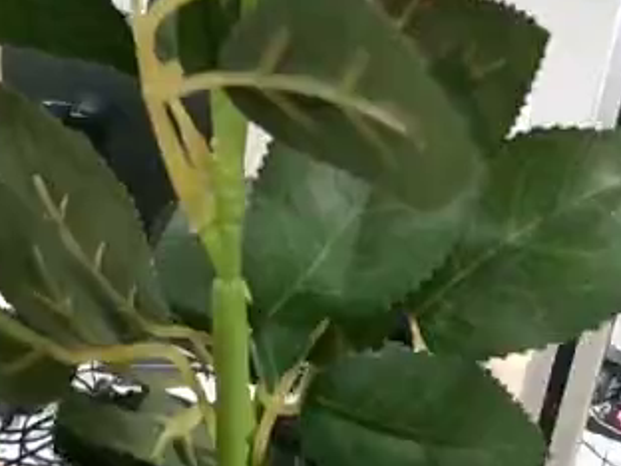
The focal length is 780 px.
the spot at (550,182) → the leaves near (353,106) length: 4 cm
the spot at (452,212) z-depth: 12 cm
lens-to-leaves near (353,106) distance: 10 cm
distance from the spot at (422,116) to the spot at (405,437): 6 cm
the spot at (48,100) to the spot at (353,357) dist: 110 cm
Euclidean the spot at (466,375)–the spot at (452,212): 3 cm
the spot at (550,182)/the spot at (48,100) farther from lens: the spot at (48,100)
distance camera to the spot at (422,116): 9 cm
